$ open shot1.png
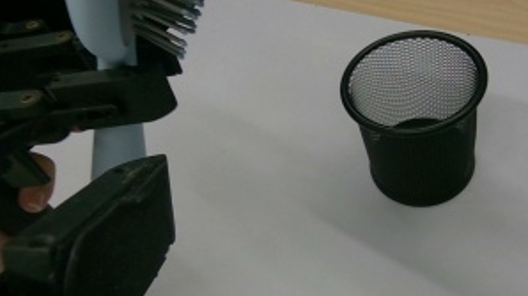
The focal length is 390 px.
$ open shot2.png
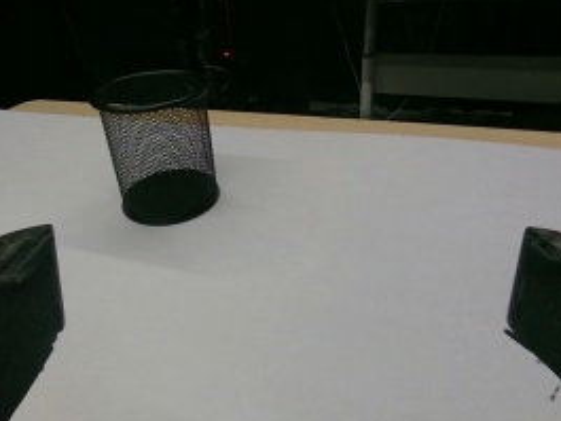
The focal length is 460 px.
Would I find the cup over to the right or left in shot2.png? Left.
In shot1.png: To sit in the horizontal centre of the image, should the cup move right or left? Left.
